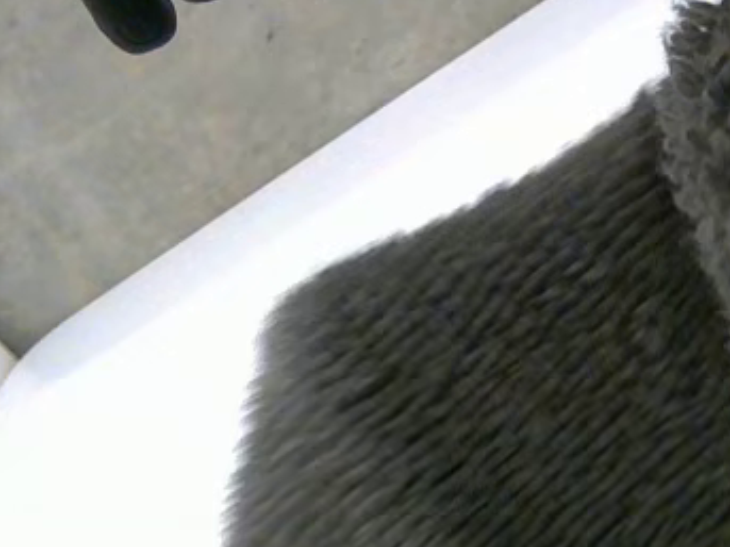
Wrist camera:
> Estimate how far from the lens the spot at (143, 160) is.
715 millimetres.
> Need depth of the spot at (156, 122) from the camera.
701 millimetres.
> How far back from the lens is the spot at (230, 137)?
707 millimetres.
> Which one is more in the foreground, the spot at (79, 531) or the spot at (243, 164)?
The spot at (79, 531).
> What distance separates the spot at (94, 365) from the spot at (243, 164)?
205 millimetres.
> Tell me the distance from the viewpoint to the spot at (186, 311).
593 millimetres.
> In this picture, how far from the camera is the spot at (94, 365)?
619 millimetres.
